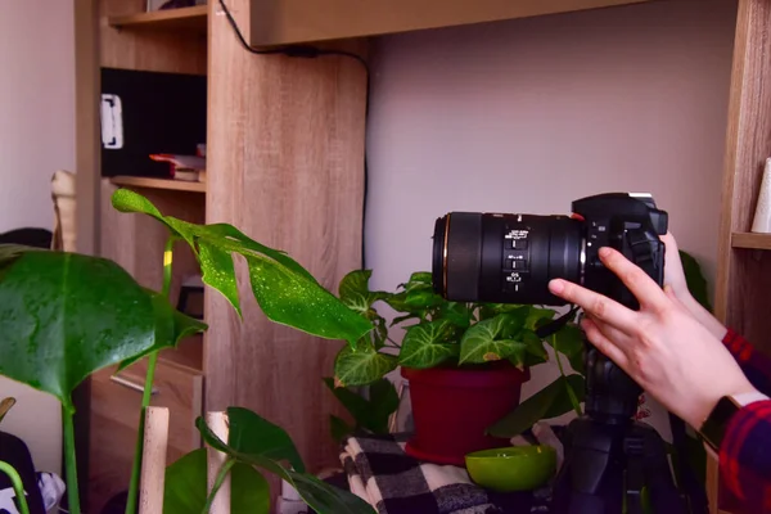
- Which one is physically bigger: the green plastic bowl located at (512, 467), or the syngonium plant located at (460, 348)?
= syngonium plant
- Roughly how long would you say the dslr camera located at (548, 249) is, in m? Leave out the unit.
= 0.22
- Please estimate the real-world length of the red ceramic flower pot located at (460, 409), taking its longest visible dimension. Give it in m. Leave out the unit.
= 0.16
